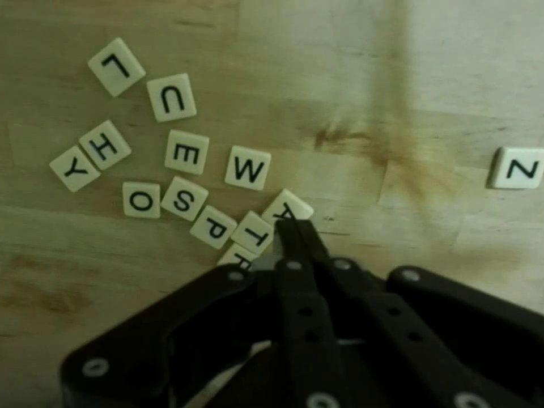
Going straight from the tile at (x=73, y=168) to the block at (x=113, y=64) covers 5.5 cm.
